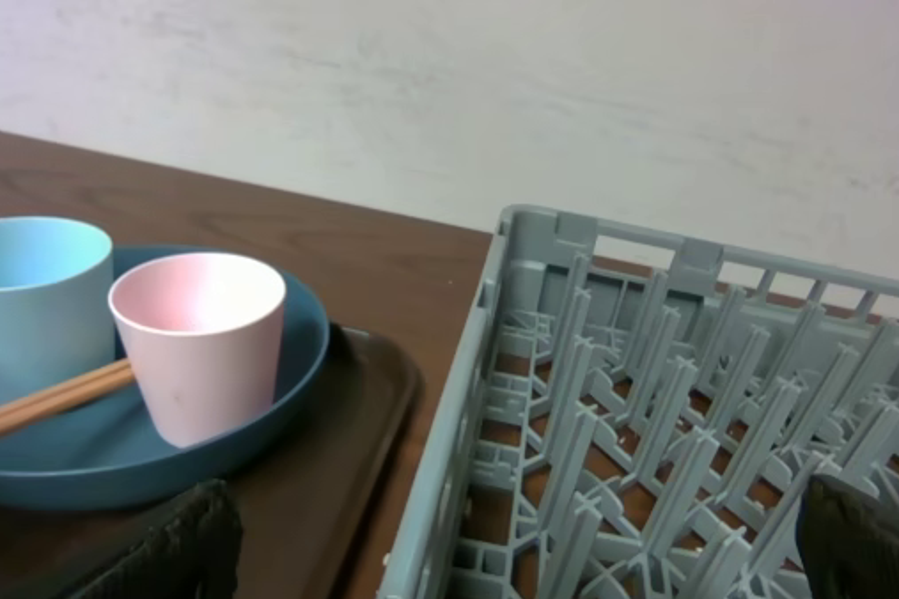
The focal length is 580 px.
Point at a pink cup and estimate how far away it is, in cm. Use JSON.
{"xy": [197, 302], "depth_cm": 30.6}
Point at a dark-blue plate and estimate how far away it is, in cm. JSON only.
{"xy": [98, 445], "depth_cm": 28.8}
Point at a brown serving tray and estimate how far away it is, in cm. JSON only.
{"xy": [304, 488], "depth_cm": 29.2}
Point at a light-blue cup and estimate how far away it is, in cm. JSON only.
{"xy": [27, 264], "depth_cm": 29.9}
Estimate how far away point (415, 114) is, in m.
0.58
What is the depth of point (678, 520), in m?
0.27
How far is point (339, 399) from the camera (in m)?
0.35
